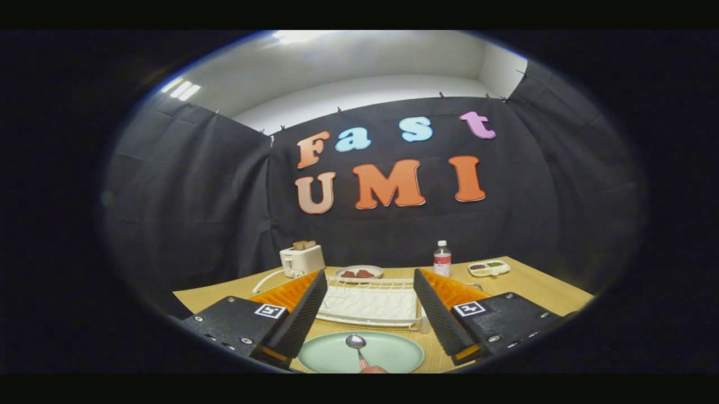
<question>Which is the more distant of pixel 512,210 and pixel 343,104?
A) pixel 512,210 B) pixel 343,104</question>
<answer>B</answer>
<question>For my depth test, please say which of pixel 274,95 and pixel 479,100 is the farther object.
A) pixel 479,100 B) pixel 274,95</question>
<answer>B</answer>
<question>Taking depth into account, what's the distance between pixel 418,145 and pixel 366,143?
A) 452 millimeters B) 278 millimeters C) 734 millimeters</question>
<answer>B</answer>
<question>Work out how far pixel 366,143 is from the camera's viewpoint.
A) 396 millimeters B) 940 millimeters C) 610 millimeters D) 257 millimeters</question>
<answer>B</answer>
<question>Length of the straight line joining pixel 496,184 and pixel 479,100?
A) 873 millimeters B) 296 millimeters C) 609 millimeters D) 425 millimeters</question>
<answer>C</answer>
